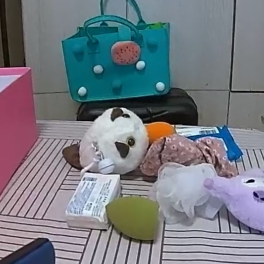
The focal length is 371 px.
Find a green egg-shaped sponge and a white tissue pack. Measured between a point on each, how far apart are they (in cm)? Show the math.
Green egg-shaped sponge: at (135, 217), depth ≈ 33.5 cm
White tissue pack: at (93, 200), depth ≈ 36.5 cm
Offset across the image ≈ 4.7 cm
Depth offset = 36.5 − 33.5 = 3.0 cm
Distance = √(offset across the image² + depth offset²) = √(4.7² + 3.0²) = 5.6 cm
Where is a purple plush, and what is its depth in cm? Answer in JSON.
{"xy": [259, 202], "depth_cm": 34.8}
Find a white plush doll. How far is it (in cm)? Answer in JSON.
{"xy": [116, 145], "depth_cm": 41.2}
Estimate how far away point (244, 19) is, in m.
1.17
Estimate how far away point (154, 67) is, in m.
1.05
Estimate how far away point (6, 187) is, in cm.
41.8
